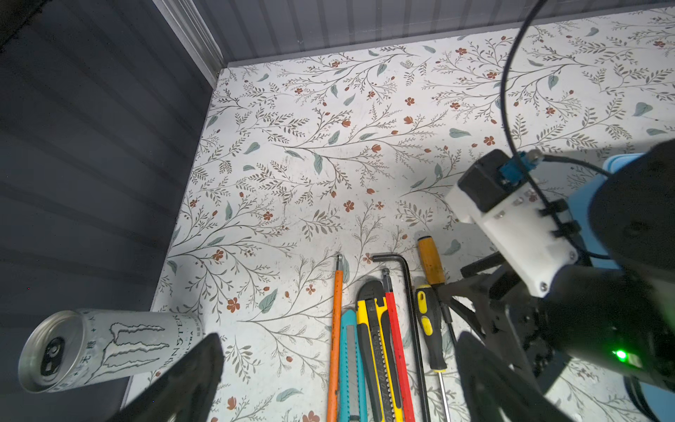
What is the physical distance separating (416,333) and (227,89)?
0.541 meters

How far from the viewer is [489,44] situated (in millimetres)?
439

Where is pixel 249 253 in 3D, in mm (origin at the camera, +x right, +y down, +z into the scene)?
(-131, 59, 352)

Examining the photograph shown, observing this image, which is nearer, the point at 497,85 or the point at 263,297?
the point at 263,297

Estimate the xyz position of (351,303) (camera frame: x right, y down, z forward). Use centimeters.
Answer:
(1.8, 11.1, 30.7)

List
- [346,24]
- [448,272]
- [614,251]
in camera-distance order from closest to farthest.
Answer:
[614,251], [448,272], [346,24]

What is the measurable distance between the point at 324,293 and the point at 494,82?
16.96 inches

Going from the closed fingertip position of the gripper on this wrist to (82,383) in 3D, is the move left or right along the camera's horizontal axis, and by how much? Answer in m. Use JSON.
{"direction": "left", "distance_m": 0.206}

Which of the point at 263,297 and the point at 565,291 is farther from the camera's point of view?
the point at 263,297

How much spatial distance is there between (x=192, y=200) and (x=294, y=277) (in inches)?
8.87

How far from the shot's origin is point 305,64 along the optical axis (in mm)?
493

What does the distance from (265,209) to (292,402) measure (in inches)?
9.48

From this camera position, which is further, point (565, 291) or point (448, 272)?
point (448, 272)

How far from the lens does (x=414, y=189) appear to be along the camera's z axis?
35.4 centimetres

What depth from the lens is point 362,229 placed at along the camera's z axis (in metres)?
0.342

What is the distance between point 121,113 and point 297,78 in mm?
295

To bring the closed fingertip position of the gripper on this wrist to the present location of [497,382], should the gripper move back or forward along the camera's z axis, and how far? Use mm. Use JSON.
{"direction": "back", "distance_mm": 24}

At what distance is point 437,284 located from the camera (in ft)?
0.938

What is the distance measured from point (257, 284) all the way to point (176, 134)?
1.085 ft

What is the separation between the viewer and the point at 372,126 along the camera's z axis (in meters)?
0.408

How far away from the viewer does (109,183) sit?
13.23 inches

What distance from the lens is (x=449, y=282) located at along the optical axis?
0.987ft

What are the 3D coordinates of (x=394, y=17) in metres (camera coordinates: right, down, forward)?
(0.114, -0.366, 0.480)

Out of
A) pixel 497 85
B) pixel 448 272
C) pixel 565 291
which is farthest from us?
pixel 497 85

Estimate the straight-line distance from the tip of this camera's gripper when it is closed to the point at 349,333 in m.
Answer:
0.212

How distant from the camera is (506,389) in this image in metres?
0.067

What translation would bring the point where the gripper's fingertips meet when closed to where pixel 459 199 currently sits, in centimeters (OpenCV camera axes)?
(9.7, -6.0, 9.5)
